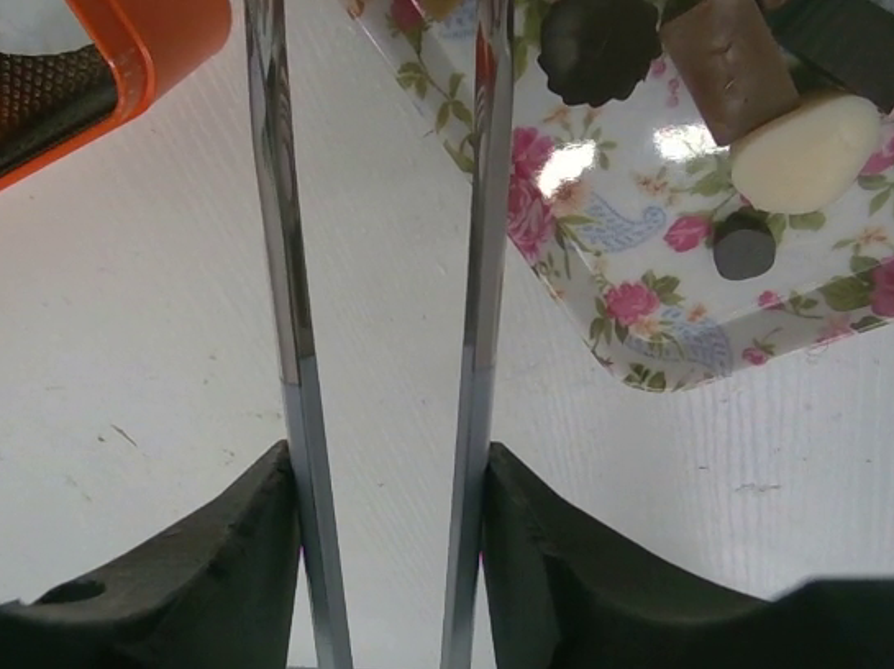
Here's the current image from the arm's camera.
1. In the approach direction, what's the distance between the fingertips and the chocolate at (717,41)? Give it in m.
About 0.085 m
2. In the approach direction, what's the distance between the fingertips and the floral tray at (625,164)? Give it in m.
About 0.097 m
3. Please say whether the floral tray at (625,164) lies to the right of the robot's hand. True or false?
True
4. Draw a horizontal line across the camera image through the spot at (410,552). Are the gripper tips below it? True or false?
False
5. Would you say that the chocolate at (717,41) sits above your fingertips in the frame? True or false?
True
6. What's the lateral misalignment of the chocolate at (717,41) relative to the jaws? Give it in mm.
Right 78 mm
